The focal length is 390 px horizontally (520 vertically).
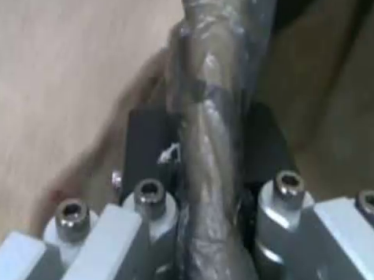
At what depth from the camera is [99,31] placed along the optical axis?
0.479 meters

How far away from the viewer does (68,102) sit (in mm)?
424

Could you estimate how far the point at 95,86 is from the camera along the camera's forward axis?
0.444m

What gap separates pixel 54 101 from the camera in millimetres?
419

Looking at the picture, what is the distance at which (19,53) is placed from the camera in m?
0.432

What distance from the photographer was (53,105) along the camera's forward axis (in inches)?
16.40

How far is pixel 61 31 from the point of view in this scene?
1.518ft

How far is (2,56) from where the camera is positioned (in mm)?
424
